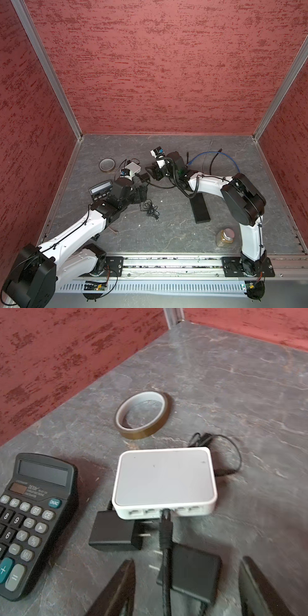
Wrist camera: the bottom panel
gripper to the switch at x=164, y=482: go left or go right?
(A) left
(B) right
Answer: A
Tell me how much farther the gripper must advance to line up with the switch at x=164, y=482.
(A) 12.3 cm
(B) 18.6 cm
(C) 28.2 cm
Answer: A
